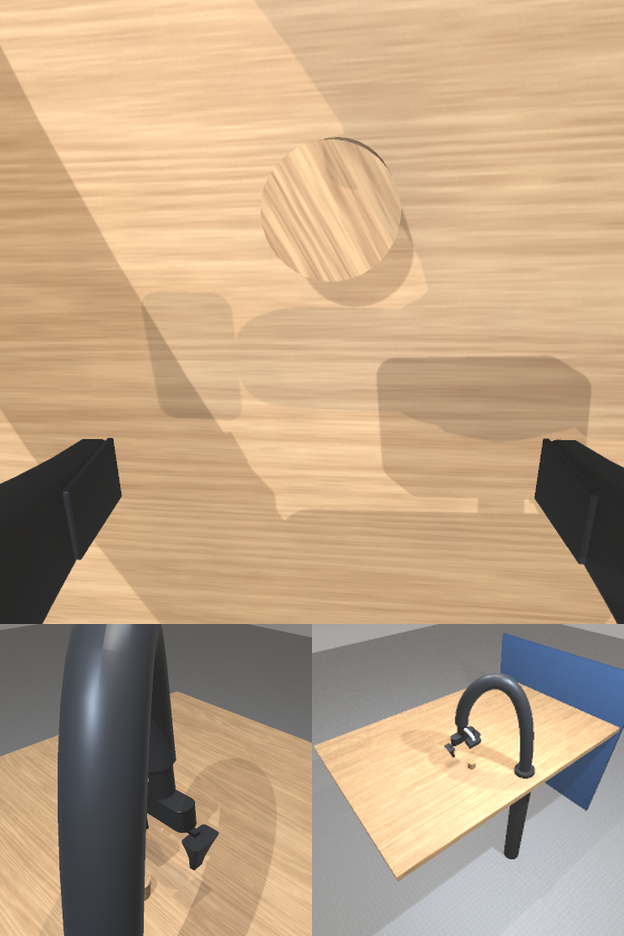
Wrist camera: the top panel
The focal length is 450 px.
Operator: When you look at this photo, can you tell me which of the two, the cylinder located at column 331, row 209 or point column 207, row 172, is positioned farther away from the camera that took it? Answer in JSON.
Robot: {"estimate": "point column 207, row 172"}
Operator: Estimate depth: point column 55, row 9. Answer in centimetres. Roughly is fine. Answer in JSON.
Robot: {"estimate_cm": 13}
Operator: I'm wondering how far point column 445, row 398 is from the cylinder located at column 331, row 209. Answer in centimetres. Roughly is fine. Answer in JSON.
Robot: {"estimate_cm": 9}
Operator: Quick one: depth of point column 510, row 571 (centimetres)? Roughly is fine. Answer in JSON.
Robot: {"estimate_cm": 20}
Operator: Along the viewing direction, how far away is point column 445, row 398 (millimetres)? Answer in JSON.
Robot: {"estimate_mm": 169}
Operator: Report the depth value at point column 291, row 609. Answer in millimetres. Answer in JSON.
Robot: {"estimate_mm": 224}
